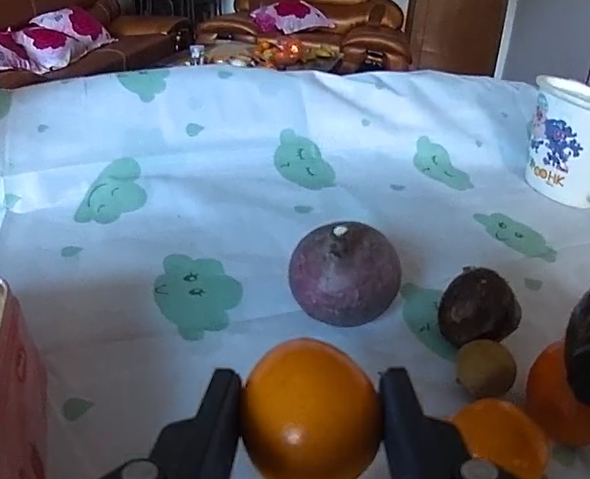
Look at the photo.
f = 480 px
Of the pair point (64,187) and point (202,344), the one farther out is point (64,187).
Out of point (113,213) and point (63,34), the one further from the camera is point (63,34).
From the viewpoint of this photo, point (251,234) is 0.290 m away.
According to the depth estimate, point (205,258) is 0.265 m from the camera.
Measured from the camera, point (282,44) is 2.115 m away.
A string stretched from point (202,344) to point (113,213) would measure 0.135 m.
